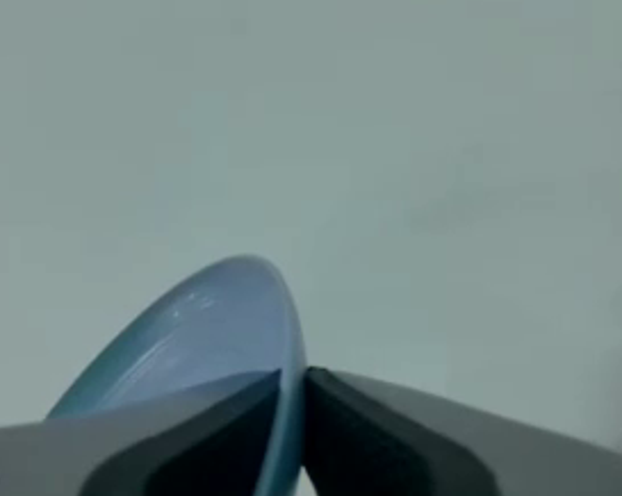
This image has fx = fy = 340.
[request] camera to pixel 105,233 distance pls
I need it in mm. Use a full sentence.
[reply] The camera sees pixel 105,233 at a depth of 368 millimeters.
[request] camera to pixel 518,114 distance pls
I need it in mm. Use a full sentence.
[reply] The camera sees pixel 518,114 at a depth of 282 millimeters.
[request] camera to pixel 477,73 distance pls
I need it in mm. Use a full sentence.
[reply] The camera sees pixel 477,73 at a depth of 283 millimeters.
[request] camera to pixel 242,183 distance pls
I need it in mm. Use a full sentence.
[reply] The camera sees pixel 242,183 at a depth of 333 millimeters.
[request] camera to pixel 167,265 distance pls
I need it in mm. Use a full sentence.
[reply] The camera sees pixel 167,265 at a depth of 358 millimeters.
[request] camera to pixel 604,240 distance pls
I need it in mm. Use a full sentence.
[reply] The camera sees pixel 604,240 at a depth of 279 millimeters.
